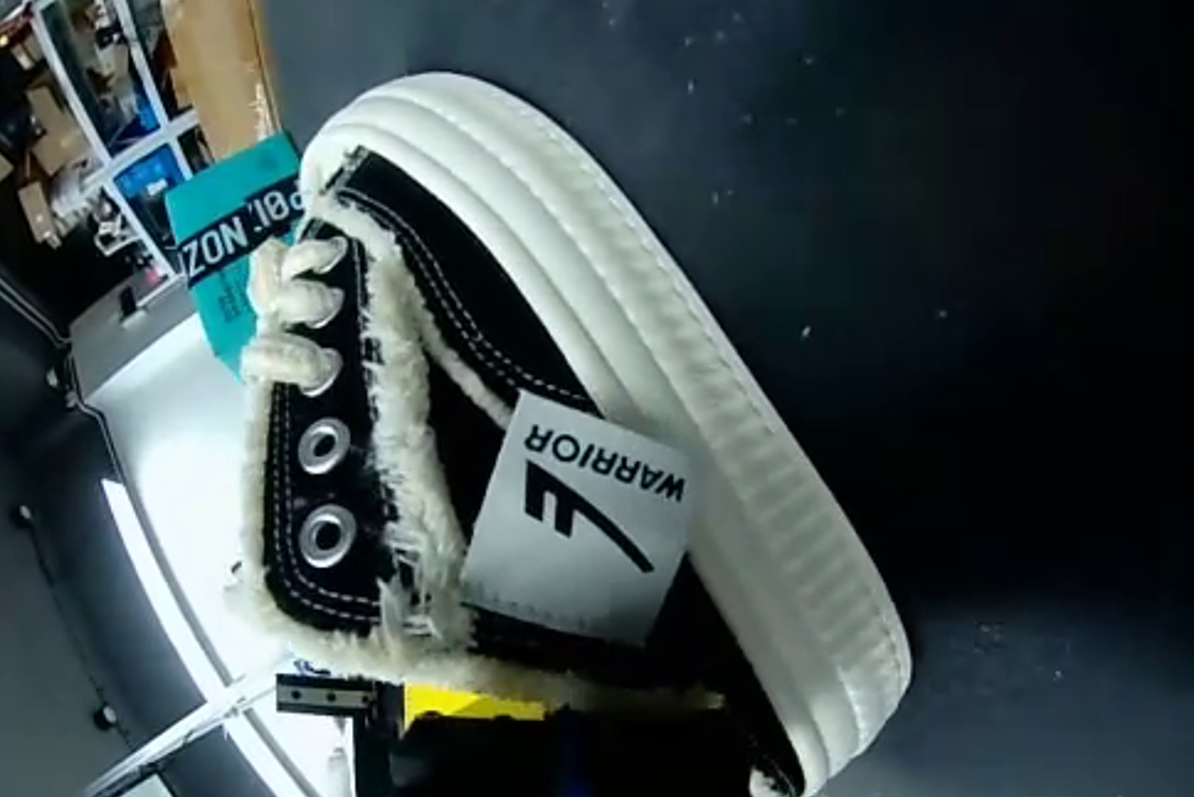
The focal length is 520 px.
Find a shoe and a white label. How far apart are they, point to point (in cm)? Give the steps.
Shoe: at (467, 265), depth ~ 10.4 cm
White label: at (583, 529), depth ~ 8.6 cm
Gap in the image plane ~ 5.8 cm
Depth gap = 10.4 - 8.6 = 1.8 cm
Total distance = sqrt(gap in the image plane**2 + depth gap**2) = sqrt(5.8**2 + 1.8**2) = 6.1 cm
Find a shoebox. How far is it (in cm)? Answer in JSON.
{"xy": [238, 203], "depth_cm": 37.4}
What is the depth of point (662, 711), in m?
0.088
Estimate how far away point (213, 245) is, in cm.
36.3
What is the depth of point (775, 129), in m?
0.065
